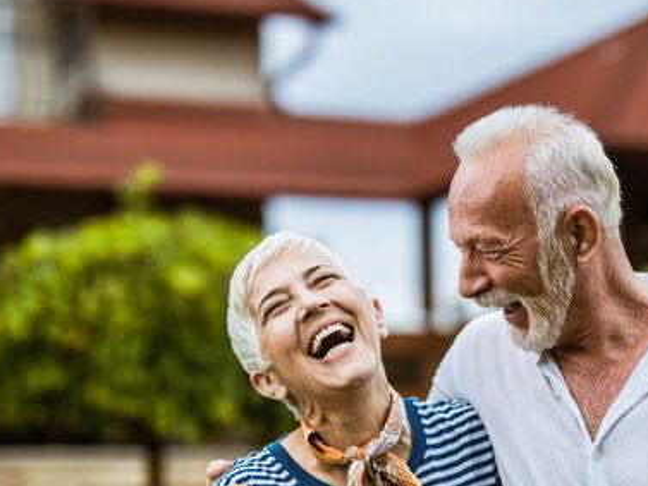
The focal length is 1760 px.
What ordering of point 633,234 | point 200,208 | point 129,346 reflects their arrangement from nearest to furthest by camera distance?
point 129,346, point 633,234, point 200,208

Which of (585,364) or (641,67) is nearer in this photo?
(585,364)

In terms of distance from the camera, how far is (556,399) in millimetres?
2840

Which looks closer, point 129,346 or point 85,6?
point 129,346

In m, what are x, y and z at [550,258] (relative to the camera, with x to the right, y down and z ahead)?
(0.35, 0.02, 2.73)

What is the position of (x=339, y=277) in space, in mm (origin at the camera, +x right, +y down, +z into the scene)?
(26, 57, 2894)

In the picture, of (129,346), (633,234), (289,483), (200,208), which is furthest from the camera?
(200,208)

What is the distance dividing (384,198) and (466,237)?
43.9ft

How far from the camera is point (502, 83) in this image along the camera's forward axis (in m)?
15.1

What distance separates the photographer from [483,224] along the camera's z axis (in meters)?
2.76

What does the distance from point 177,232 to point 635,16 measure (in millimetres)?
4921

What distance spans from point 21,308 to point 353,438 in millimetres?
8654

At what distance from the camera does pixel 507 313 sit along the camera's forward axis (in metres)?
2.84

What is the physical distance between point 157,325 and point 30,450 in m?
4.05

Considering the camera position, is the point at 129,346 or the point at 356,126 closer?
the point at 129,346

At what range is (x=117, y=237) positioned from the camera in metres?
11.4

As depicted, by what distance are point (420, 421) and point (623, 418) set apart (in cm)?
37

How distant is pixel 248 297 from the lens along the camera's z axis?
9.54ft

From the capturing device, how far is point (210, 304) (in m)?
11.3

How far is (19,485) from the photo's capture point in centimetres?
1415

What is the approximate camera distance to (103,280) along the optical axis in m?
11.3

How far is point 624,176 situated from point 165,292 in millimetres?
4154

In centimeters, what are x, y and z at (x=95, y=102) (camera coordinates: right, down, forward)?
(-231, -142, 1781)
